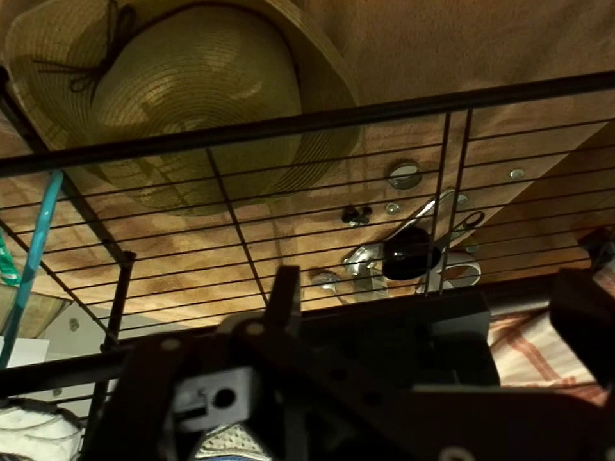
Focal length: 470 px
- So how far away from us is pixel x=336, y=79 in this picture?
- Roughly 41.0 centimetres.
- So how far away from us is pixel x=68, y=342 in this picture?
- Roughly 177.0 centimetres.
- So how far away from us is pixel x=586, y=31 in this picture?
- Roughly 44.6 centimetres.
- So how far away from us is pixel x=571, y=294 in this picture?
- Roughly 14.1 centimetres.
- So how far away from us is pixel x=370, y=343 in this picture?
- Roughly 21.3 centimetres.
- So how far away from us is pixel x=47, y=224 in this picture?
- Roughly 29.5 centimetres.
